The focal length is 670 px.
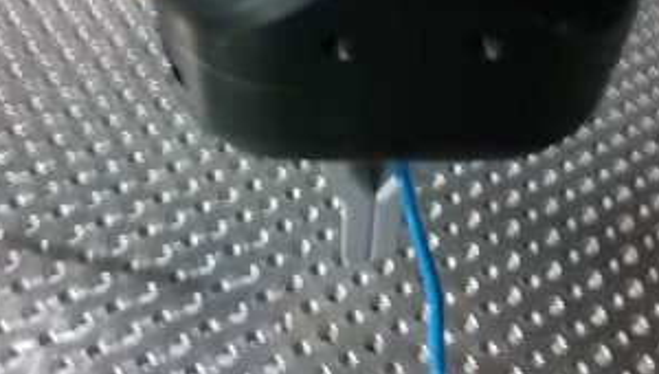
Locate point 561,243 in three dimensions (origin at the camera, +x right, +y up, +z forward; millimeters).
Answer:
(115, -28, 335)

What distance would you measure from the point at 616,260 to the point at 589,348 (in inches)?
2.19

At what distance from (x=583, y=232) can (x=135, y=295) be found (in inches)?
8.71

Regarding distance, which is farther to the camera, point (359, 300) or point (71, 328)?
point (359, 300)

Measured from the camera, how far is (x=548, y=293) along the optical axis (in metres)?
0.32

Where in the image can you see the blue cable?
(433, 313)

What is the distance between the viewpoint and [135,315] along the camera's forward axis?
27.8 centimetres

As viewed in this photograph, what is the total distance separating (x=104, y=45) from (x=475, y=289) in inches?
9.57

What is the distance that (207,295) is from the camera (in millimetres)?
289

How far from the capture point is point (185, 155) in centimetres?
33.6

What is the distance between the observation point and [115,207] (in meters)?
0.31

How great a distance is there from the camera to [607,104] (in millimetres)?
408

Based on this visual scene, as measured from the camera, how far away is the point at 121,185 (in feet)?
1.05

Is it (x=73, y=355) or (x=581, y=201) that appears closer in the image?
(x=73, y=355)

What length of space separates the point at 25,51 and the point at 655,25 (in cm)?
40.6

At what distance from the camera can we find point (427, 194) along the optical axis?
343mm

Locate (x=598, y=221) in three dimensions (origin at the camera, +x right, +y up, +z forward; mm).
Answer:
(139, -18, 348)
